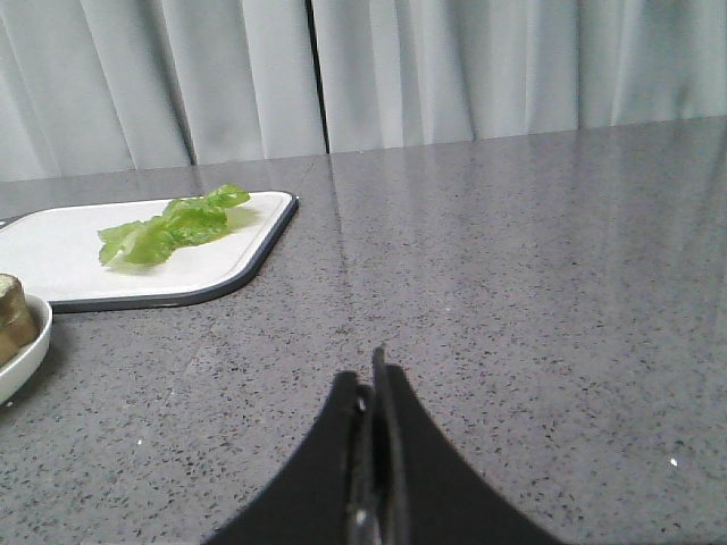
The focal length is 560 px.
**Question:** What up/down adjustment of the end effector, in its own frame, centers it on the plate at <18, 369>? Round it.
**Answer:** Down: 9 centimetres

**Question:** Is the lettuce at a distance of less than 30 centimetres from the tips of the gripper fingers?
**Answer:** No

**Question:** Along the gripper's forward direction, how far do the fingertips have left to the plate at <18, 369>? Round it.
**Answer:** Around 16 centimetres

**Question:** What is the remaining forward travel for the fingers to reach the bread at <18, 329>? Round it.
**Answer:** Around 21 centimetres

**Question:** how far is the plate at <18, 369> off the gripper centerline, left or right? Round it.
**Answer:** Left: 19 centimetres

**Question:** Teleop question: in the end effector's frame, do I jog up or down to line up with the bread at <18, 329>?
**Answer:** Down

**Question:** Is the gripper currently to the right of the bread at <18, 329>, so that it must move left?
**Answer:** Yes

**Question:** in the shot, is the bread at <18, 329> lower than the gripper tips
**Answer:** No

